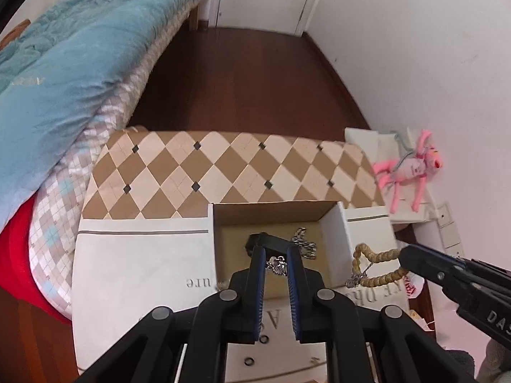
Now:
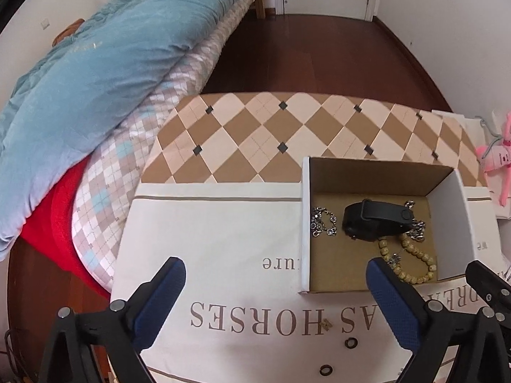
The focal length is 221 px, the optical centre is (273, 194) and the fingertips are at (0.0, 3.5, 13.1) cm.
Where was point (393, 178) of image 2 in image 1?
[286, 212]
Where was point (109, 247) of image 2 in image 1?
[63, 277]
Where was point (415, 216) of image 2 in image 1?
[307, 240]
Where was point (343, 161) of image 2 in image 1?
[239, 205]
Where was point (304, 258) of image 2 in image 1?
[213, 279]
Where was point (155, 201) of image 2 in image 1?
[96, 235]
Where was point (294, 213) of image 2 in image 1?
[207, 242]
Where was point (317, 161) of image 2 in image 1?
[219, 207]
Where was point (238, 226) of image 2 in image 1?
[164, 254]
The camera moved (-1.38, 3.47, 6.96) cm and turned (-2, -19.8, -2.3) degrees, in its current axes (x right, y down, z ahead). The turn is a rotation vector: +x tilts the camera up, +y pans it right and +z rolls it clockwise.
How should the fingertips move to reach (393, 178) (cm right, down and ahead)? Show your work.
Match in image 1: (286, 212)
Lens distortion: too large to triangulate
Depth by eye ≈ 21.7 cm
Right of the camera ≈ 13.2 cm
Down from the camera ≈ -1.8 cm
Offset = (right, down, depth) − fingertips = (13.2, -1.8, 21.7) − (0.0, 3.5, 13.1) = (13.2, -5.3, 8.6) cm
Between the fingers? no
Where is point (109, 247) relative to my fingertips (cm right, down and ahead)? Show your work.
Match in image 1: (63, 277)
Lens distortion: too large to triangulate
Depth by eye ≈ 23.9 cm
Right of the camera ≈ -22.9 cm
Down from the camera ≈ 7.3 cm
Offset = (right, down, depth) − fingertips = (-22.9, 7.3, 23.9) − (0.0, 3.5, 13.1) = (-22.9, 3.8, 10.8) cm
Between the fingers? no
